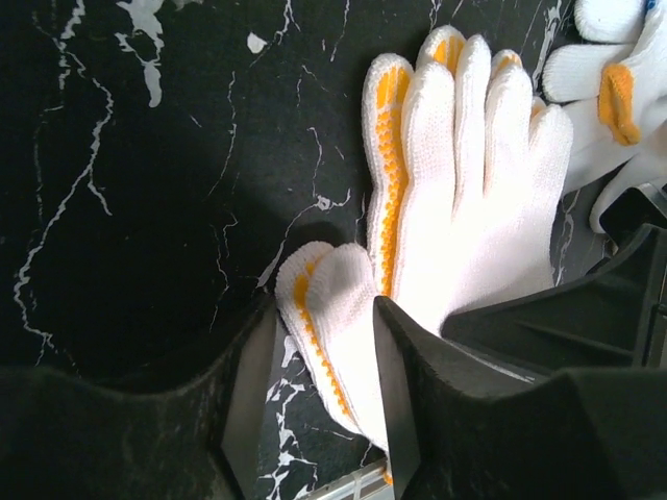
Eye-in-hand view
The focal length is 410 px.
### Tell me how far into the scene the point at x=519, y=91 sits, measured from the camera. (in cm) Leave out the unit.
17.1

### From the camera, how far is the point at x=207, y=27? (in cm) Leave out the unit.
11.2

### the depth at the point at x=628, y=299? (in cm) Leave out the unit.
19.3

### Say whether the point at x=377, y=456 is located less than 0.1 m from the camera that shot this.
No.

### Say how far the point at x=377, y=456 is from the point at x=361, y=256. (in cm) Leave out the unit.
13.7

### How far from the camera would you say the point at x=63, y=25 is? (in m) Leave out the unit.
0.094

